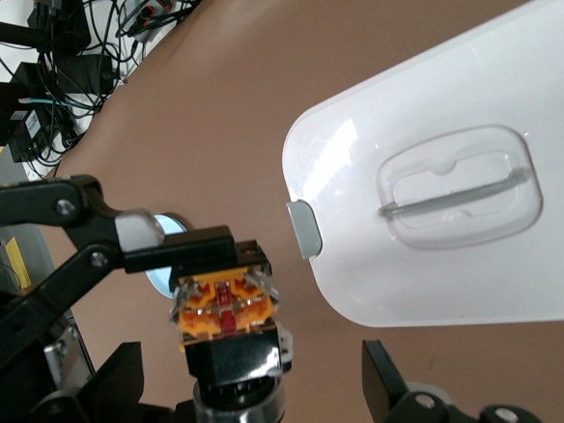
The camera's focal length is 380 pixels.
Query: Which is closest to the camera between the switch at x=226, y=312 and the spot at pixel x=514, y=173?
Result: the switch at x=226, y=312
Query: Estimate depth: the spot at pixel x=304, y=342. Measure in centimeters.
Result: roughly 64.7cm
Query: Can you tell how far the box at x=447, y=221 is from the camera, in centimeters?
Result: roughly 33.4cm
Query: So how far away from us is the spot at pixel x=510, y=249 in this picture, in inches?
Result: roughly 12.2in
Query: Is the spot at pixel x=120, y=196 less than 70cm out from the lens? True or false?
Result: false
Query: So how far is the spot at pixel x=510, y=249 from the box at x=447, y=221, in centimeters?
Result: roughly 5.3cm
